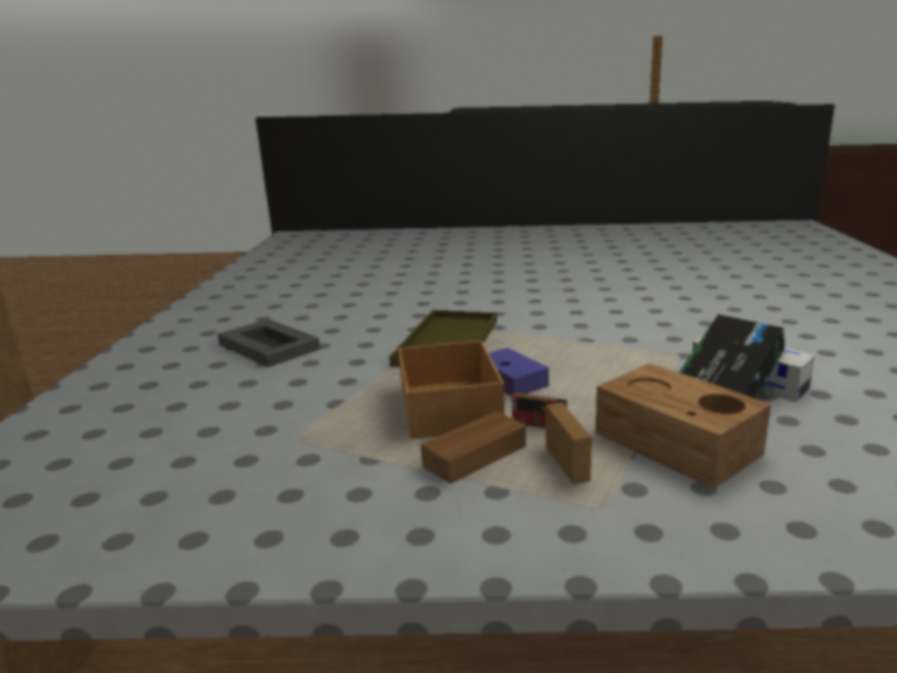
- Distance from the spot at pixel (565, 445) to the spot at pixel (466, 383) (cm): 20.1
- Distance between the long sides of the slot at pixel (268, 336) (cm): 3.5
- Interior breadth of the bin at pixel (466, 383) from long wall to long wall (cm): 8.3
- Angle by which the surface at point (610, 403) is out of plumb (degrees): 0
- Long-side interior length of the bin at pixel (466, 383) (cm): 10.6
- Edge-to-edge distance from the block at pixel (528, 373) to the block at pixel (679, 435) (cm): 10.0
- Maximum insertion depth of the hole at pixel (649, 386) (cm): 0.4
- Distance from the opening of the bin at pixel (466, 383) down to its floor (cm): 4.4
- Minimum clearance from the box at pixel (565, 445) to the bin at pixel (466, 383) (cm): 5.0
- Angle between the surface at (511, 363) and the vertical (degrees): 88
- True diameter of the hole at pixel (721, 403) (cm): 3.8
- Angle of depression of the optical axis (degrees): 21
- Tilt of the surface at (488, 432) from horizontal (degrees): 0
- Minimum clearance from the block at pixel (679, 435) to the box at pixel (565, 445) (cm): 3.6
